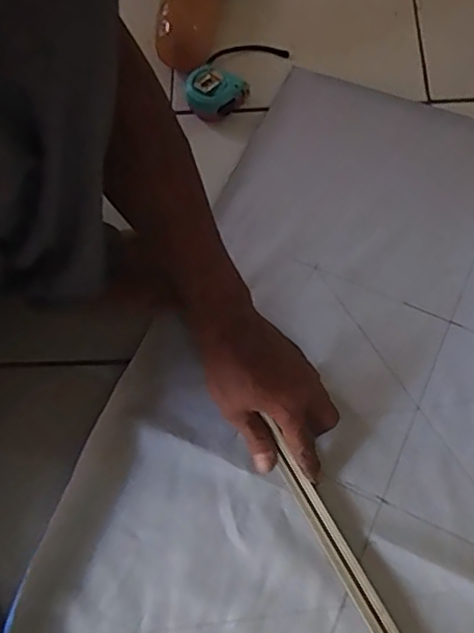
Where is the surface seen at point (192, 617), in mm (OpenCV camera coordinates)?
(-37, 250, 504)

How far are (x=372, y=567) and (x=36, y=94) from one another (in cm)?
44.1

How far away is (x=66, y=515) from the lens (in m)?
0.530

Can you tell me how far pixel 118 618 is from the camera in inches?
20.04

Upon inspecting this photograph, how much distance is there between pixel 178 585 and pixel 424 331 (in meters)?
0.321

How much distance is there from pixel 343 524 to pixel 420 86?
0.484 metres

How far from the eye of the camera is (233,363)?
0.481 metres

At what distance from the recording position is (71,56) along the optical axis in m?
0.244

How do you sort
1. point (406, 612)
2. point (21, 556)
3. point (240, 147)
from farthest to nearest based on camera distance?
1. point (240, 147)
2. point (21, 556)
3. point (406, 612)

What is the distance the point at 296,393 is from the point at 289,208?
227mm

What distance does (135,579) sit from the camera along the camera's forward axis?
519 millimetres

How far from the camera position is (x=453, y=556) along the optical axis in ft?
1.646

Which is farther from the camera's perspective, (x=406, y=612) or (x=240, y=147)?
(x=240, y=147)

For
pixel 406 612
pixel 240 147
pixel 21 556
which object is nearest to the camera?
pixel 406 612

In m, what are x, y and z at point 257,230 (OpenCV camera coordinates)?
(0.022, -0.090, 0.630)

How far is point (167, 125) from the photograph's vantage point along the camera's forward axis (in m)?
0.437

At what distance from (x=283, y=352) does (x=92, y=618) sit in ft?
0.891

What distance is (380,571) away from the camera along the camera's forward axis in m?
0.501

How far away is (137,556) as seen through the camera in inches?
20.69

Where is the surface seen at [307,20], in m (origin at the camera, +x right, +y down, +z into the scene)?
(0.087, -0.363, 0.727)

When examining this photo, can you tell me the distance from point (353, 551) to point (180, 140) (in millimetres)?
362
